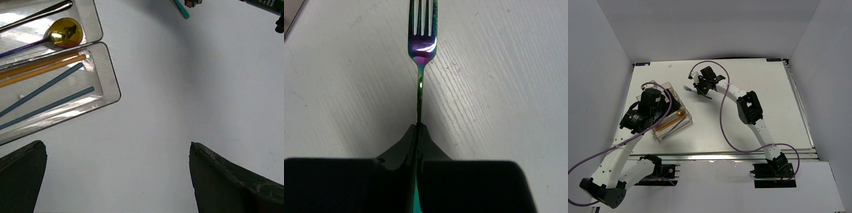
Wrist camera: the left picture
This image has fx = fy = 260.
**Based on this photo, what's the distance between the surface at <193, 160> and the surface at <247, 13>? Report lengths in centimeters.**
~47.2 centimeters

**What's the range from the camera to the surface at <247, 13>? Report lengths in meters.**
~0.522 meters

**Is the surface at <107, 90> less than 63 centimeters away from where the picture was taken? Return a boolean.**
true

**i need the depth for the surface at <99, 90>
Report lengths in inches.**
~15.0 inches

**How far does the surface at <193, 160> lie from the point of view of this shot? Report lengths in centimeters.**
~13.8 centimeters

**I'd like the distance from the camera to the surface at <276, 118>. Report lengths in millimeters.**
~596 millimeters

